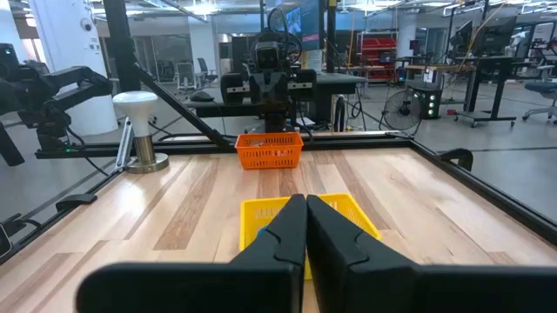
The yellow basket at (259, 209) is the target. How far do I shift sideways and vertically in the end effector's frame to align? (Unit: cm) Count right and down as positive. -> (-3.7, 14.9)
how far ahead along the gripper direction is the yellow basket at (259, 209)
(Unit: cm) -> 24.5
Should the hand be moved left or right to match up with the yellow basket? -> left
